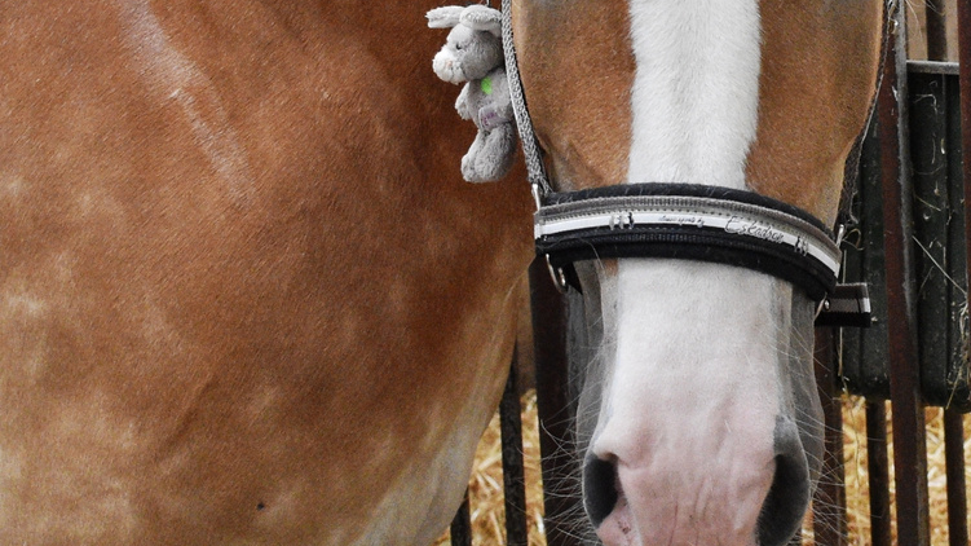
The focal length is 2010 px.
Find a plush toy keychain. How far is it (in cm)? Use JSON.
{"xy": [480, 86], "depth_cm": 127.1}
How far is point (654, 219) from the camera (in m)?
1.061
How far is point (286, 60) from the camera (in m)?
1.338
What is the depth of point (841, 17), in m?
1.121
